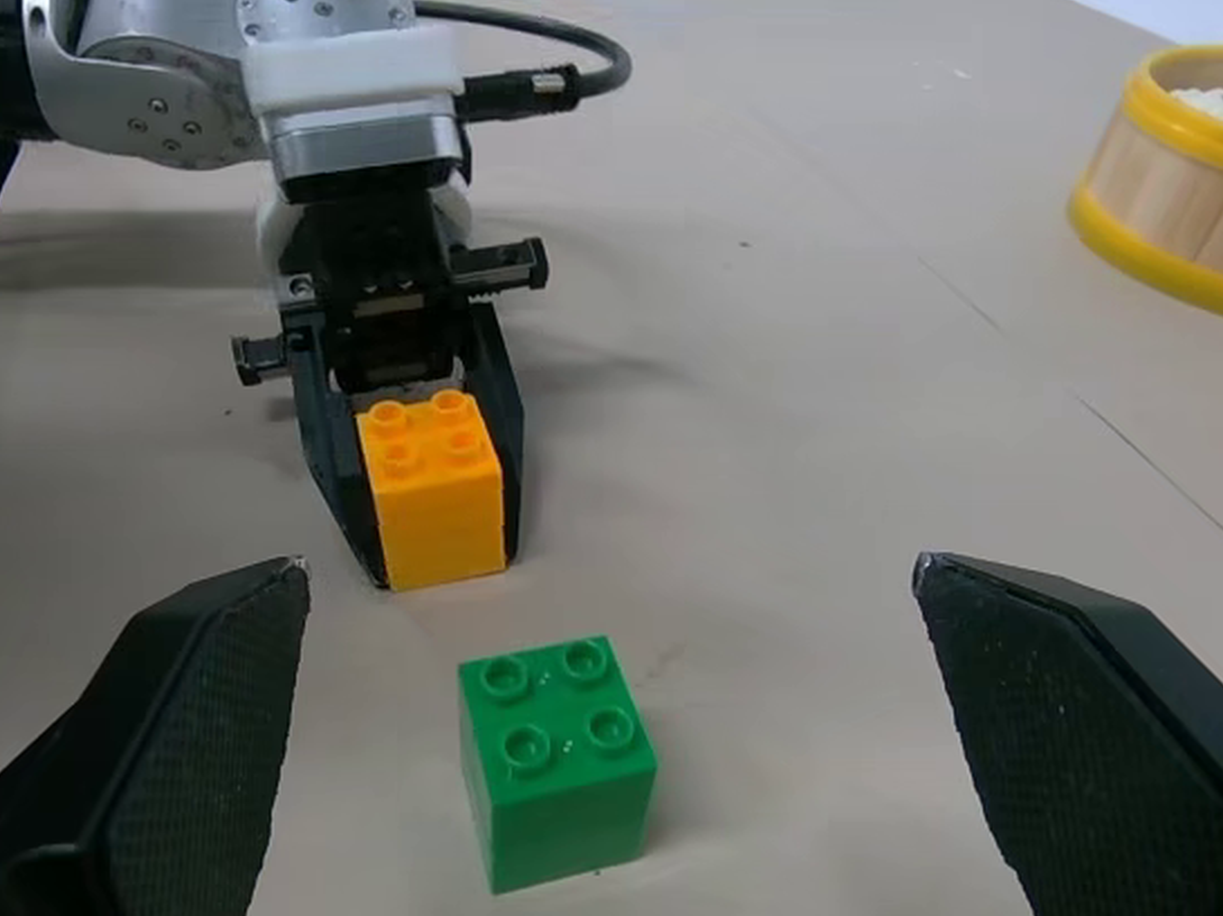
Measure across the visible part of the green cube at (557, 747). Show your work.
True span ≈ 4.5 cm
Endpoints: (536, 647), (584, 873)
Span in the image = √((584 - 536)² + (873 - 647)²) = 231 px
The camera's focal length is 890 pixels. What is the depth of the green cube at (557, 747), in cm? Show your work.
Distance from the camera = focal length · true span / span in the image = 890 · 4.5 / 231 = 17.3 cm
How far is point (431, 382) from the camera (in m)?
0.262
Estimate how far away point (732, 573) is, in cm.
23.5
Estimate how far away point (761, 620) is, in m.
0.223
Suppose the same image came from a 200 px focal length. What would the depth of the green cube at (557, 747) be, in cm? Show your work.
Distance from the camera = focal length · true span / span in the image = 200 · 4.5 / 231 = 3.9 cm
